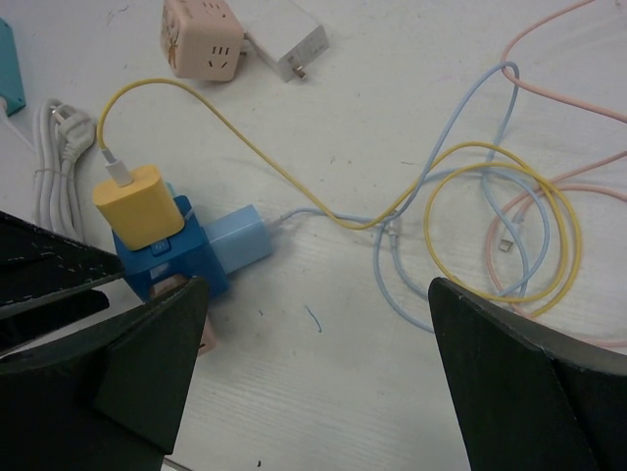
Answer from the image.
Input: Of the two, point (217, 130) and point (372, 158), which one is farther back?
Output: point (217, 130)
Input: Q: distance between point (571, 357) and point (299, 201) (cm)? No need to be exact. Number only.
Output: 27
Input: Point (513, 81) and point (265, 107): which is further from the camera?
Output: point (265, 107)
